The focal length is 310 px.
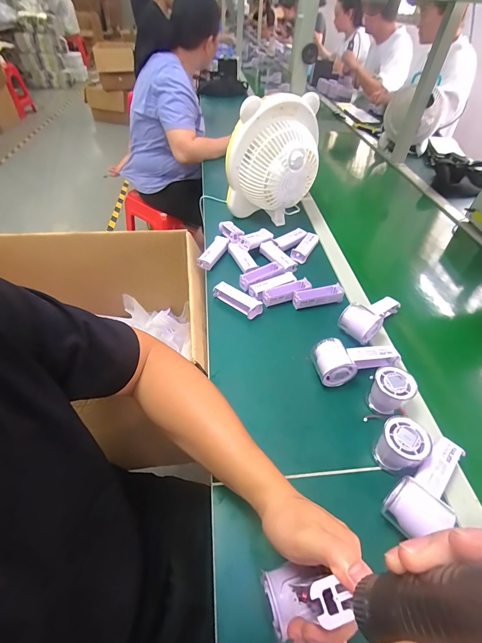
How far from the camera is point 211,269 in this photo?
2.360 ft

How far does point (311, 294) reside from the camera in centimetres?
62.3

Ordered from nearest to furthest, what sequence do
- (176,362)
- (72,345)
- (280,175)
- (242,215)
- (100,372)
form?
(72,345)
(100,372)
(176,362)
(280,175)
(242,215)

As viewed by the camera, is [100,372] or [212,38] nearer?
[100,372]

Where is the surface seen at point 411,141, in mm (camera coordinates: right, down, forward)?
(713, -751, 1307)

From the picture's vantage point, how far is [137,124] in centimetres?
125.7

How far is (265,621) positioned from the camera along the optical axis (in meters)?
0.33

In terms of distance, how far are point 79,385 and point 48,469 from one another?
0.284ft

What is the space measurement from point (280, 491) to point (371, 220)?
1381 millimetres

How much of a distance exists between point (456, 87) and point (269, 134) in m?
1.36

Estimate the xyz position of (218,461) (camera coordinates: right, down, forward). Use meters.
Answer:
(-0.025, 0.155, 0.346)

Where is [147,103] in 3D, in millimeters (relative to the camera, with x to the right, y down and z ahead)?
(-349, -818, 1172)

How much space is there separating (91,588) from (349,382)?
1.365 feet

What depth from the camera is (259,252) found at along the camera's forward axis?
29.86 inches

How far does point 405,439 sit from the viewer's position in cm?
39.9

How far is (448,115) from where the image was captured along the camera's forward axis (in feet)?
5.11

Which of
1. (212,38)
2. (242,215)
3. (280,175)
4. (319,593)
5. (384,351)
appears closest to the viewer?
(319,593)

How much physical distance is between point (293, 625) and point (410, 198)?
131.8cm

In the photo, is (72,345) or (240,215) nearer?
(72,345)

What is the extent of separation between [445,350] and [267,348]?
0.82 metres

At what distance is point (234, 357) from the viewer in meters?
0.57

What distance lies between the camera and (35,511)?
0.852 feet

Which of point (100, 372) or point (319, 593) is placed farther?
point (100, 372)
